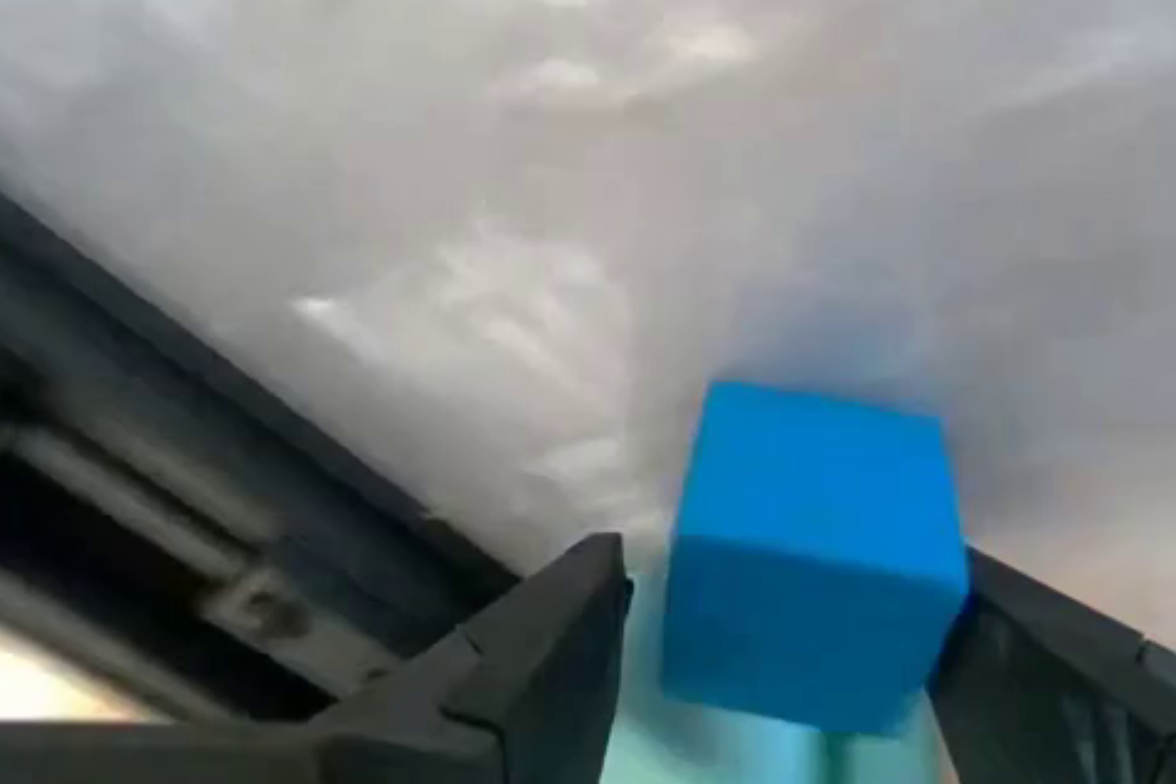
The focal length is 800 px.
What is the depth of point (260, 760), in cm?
3.6
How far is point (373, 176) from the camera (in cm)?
9.9
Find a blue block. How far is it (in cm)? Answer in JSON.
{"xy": [819, 578], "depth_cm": 8.3}
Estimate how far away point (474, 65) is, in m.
0.09
